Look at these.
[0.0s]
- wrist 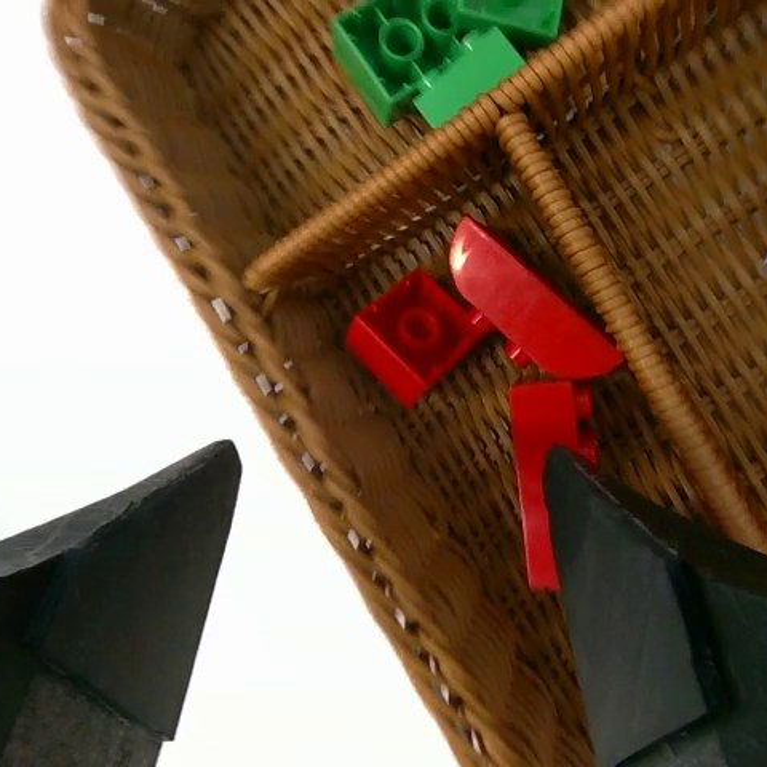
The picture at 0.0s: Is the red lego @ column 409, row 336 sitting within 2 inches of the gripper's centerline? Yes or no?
Yes.
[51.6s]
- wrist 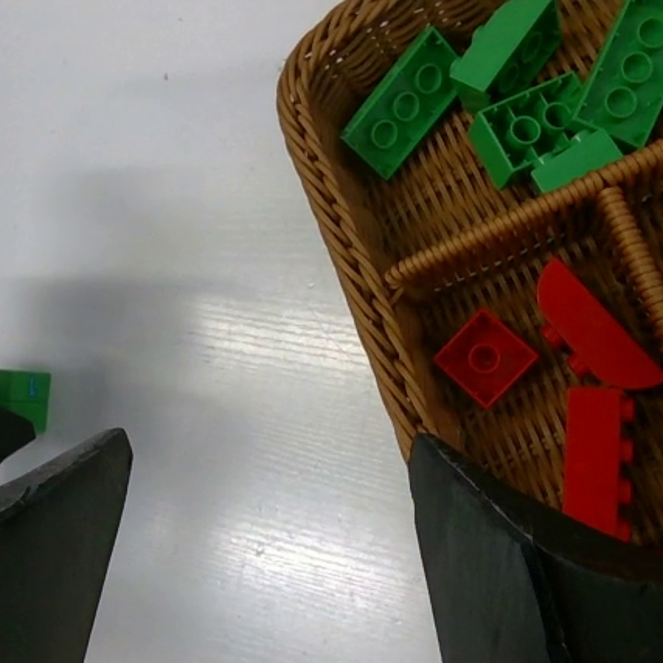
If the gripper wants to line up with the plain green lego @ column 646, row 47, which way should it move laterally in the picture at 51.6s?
Right.
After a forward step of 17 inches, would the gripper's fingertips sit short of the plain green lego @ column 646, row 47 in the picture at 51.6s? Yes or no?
No.
